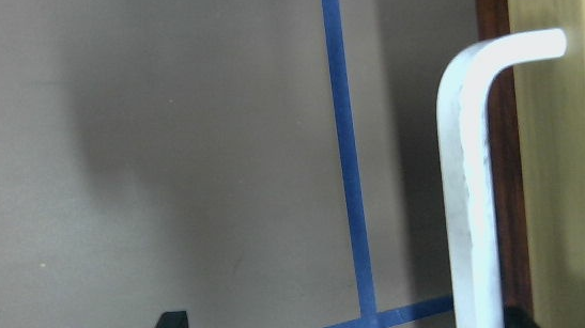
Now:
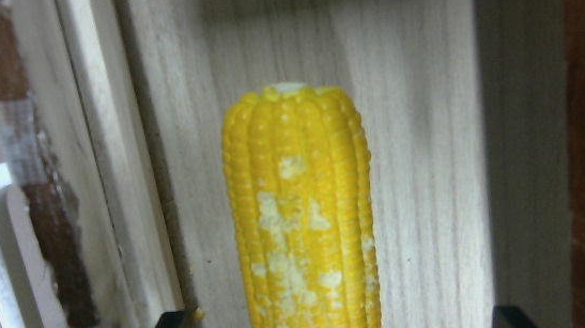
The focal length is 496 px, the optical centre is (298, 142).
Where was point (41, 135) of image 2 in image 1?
out of view
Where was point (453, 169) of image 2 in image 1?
out of view
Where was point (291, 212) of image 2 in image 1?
out of view
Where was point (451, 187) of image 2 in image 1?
out of view
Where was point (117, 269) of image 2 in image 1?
out of view
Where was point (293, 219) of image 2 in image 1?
out of view
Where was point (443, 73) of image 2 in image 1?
out of view
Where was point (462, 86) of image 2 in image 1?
out of view
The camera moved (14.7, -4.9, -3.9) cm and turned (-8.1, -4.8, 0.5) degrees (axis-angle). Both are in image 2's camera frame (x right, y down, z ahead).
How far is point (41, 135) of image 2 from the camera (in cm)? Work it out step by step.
Same point in image 1: out of view, so can't triangulate
Depth by eye ≈ 11.4 cm
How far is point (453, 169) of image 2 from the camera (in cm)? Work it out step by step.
Same point in image 1: out of view, so can't triangulate
Depth by eye ≈ 21.0 cm
